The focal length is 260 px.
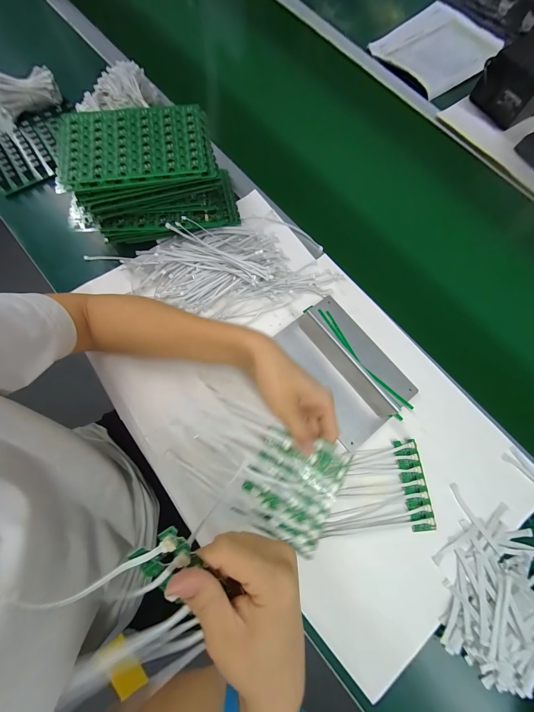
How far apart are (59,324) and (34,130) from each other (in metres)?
0.49

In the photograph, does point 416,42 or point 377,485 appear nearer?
point 377,485

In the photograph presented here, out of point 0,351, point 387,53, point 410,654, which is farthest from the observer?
point 387,53

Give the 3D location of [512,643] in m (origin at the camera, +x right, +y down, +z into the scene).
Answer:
(0.288, 0.340, 0.294)

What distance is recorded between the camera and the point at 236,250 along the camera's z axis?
1.426 feet

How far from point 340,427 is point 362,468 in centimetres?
6.4

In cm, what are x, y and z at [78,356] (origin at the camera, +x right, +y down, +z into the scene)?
(-32.9, 0.5, 45.4)

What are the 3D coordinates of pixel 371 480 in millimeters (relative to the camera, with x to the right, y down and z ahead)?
(143, 175, 354)

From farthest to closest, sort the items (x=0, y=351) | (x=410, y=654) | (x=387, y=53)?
(x=387, y=53) → (x=410, y=654) → (x=0, y=351)

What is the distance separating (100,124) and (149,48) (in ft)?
3.49

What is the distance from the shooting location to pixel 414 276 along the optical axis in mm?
782

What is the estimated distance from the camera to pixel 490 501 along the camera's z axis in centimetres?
35.3

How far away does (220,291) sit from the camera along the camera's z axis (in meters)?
0.42

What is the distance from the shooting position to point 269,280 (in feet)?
1.39

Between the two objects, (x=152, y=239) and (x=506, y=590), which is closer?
(x=506, y=590)

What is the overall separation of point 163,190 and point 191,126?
9.3 centimetres

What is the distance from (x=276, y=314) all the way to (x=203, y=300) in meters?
0.12

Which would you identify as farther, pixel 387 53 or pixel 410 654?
pixel 387 53

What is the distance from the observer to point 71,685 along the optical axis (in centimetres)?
16.1

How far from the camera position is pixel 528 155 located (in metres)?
0.55

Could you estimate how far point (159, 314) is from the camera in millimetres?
324

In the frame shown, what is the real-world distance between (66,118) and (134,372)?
366mm

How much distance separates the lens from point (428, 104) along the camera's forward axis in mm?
582
